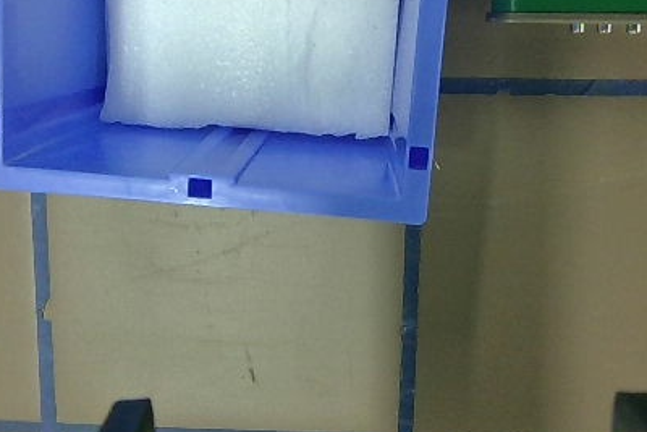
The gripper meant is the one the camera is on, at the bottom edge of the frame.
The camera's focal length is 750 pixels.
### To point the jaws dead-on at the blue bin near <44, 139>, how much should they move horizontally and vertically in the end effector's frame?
Left by 14.8 cm and up by 3.7 cm.

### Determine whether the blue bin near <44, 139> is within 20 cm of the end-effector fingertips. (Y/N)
N.

